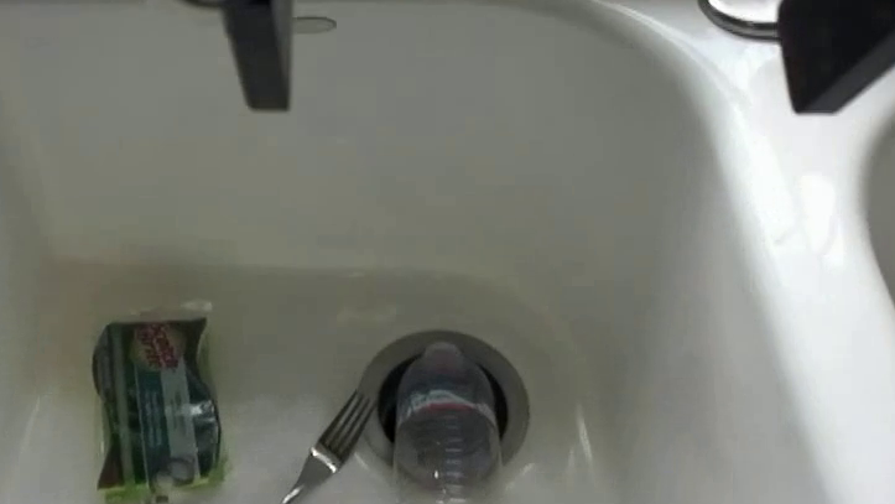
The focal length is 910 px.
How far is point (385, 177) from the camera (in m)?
0.425
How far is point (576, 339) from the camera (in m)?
0.427
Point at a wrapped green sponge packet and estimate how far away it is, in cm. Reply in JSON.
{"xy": [159, 410], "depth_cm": 39.4}
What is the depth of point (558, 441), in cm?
39.7
